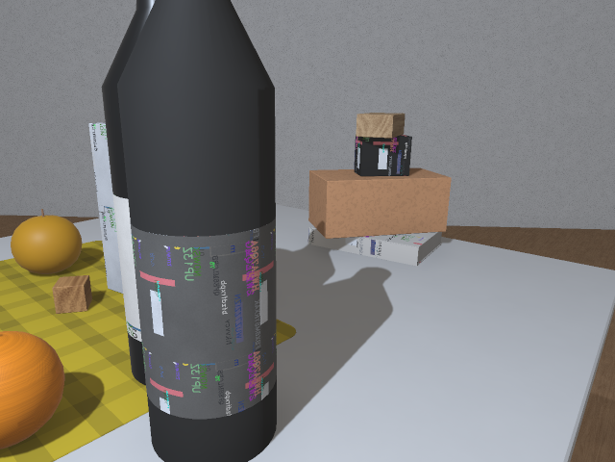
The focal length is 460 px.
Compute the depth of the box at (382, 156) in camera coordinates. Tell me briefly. Depth: 69.0 cm.
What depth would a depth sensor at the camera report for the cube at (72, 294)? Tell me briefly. I'd estimate 49.2 cm.
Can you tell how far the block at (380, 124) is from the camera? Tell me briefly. Depth: 65.2 cm.
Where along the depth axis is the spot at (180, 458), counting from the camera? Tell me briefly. It's 28.8 cm away.
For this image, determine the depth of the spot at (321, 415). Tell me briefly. That's 34.3 cm.
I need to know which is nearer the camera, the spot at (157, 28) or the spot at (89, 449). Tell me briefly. Looks like the spot at (157, 28).
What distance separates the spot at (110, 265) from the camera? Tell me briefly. Close to 54.5 cm.
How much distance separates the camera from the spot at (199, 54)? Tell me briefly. 22.8 cm from the camera.
